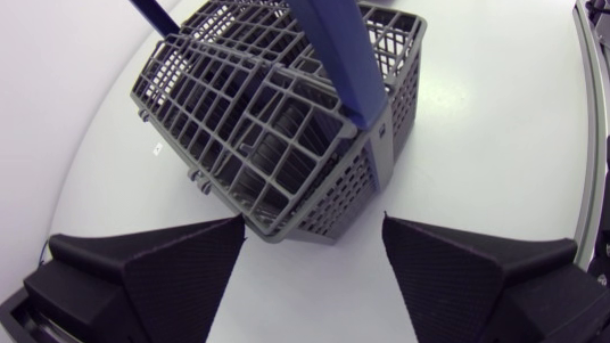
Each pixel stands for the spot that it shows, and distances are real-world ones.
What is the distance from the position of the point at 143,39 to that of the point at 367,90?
0.70 m

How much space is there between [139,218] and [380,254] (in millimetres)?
316

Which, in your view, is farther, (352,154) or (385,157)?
(385,157)

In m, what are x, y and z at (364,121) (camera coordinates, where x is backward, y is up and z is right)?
(-0.119, 0.024, 0.028)

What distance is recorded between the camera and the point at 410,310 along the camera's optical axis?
3.16 inches

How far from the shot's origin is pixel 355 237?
212 millimetres

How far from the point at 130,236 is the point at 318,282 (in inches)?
7.02

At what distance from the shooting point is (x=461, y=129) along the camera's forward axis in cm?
20.8

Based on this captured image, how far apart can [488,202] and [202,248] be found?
218 mm

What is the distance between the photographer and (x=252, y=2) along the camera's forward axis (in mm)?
184

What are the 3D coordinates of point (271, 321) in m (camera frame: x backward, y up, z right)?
(-0.210, -0.140, -0.032)

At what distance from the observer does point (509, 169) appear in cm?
18.0

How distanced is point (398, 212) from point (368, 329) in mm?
105

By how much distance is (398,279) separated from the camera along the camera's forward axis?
91 millimetres

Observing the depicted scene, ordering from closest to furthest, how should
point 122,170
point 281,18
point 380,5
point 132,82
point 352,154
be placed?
1. point 352,154
2. point 281,18
3. point 380,5
4. point 122,170
5. point 132,82

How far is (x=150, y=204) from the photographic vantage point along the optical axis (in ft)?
1.01

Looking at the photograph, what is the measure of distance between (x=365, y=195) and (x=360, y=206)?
0.044 feet

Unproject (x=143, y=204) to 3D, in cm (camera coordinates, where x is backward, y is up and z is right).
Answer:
(-31.2, -5.0, -22.7)

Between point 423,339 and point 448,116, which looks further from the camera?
point 448,116

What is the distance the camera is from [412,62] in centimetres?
13.4

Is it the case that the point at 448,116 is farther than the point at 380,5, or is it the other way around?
the point at 380,5

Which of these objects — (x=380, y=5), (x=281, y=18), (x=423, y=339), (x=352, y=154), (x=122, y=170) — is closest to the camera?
(x=423, y=339)

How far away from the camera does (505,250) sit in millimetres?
46
